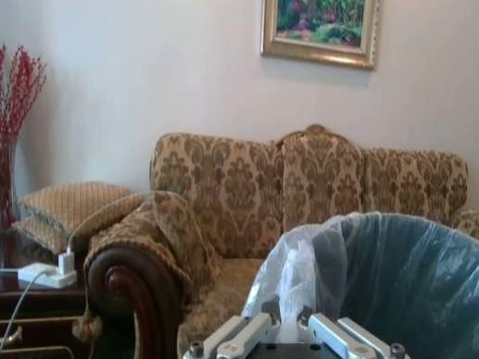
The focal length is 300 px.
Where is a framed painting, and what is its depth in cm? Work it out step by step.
Location: (313, 23)
Edge pixels: (263, 19), (377, 28)
Size in the image = √((377 - 263)² + (28 - 19)²) = 114 px
Physical size ≈ 79.4 cm
Distance = focal length × physical size / size in the image = 300 × 79.4 / 114 = 208.9 cm
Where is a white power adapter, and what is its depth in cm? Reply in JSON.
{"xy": [61, 276], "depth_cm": 115.4}
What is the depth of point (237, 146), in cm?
176.0
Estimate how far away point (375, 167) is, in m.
1.919
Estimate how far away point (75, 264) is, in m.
1.241
